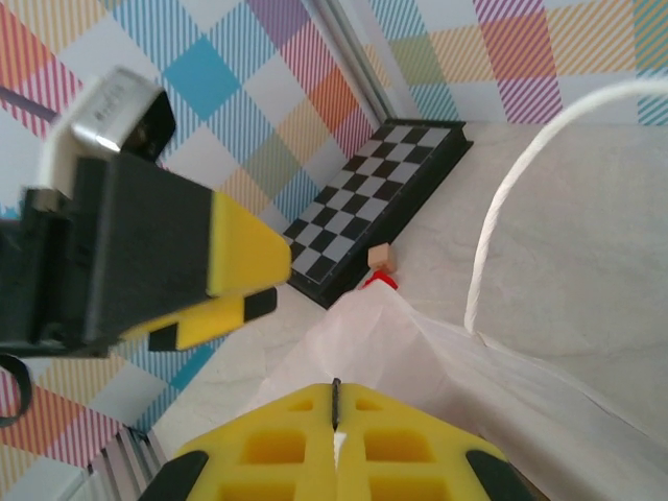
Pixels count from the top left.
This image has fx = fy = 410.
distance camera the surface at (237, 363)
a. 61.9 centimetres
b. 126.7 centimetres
a
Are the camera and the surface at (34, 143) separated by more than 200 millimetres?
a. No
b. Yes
b
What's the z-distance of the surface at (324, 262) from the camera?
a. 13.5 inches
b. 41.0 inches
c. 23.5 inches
c
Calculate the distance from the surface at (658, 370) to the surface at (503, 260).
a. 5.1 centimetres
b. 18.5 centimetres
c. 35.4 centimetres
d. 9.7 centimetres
b
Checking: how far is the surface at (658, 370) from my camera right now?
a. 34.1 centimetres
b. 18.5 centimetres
a
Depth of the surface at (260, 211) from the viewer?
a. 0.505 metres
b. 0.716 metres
b
